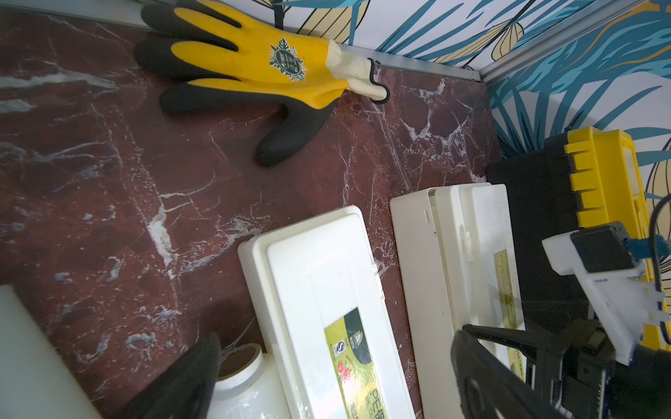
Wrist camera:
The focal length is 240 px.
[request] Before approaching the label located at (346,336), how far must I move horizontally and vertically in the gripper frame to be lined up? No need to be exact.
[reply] right 1 centimetre / down 6 centimetres
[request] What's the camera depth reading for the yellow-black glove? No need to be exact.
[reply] 21 centimetres
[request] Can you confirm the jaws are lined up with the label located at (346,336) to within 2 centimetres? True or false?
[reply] false
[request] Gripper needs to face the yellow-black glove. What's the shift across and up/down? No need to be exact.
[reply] left 8 centimetres / up 10 centimetres
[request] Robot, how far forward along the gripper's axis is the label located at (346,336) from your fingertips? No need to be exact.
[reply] 4 centimetres
